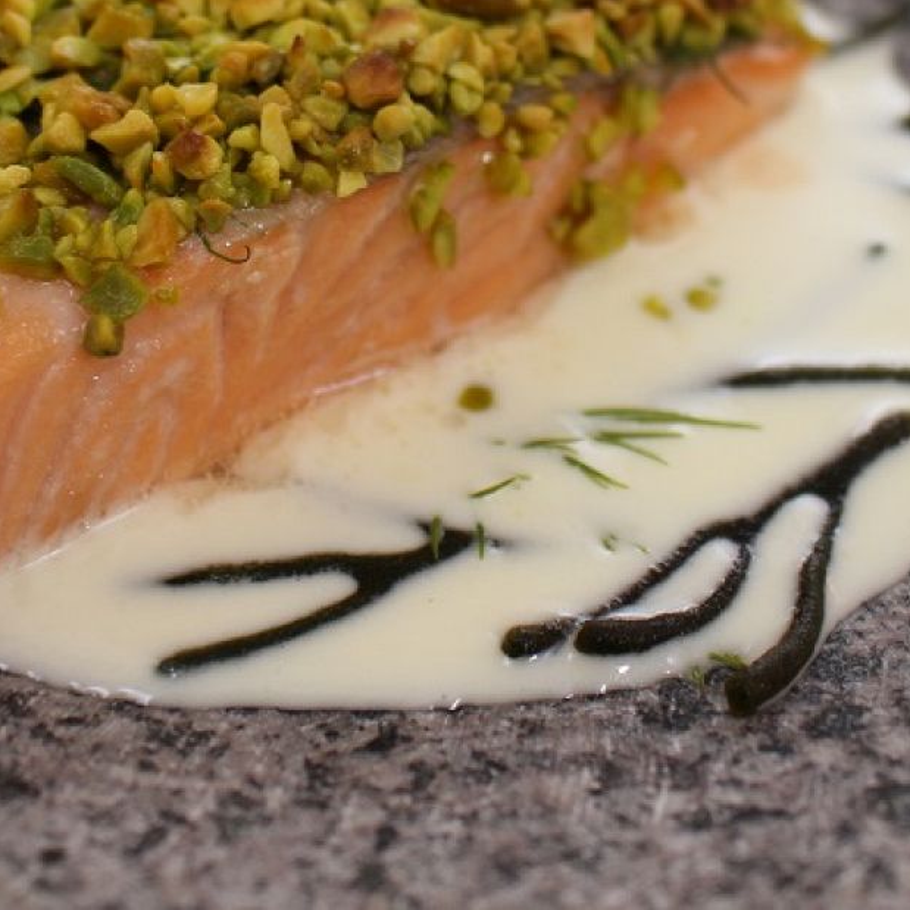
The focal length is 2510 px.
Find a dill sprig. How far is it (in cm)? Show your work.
Pixel: (663, 416)
Edges: (581, 412), (756, 427)
Apparent size = sqrt((756 - 581)**2 + (427 - 412)**2) = 176 px
True size ~ 1.8 cm
Depth = focal length * true size / apparent size = 2510 * 1.8 / 176 = 25.7 cm
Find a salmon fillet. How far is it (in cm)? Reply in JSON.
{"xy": [181, 365], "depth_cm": 24.3}
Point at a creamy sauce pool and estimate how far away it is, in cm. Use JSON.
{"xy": [532, 455], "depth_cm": 25.4}
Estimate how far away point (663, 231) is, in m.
0.28
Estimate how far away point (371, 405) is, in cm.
26.0
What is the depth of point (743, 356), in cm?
26.5
